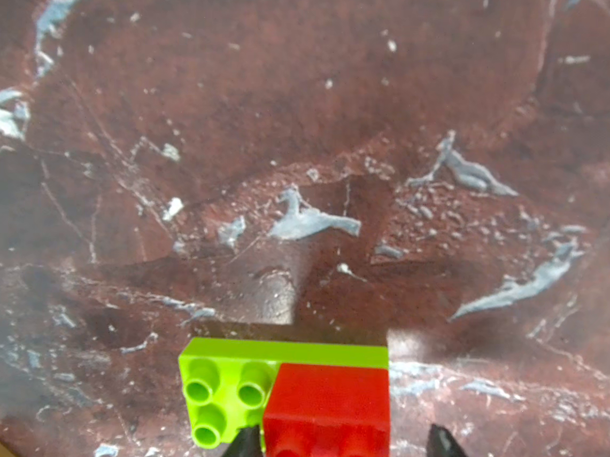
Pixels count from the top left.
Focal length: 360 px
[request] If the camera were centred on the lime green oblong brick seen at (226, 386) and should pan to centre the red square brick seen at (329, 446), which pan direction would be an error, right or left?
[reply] Left
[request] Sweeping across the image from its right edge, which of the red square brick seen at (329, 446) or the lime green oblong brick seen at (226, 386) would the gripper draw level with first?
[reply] The red square brick
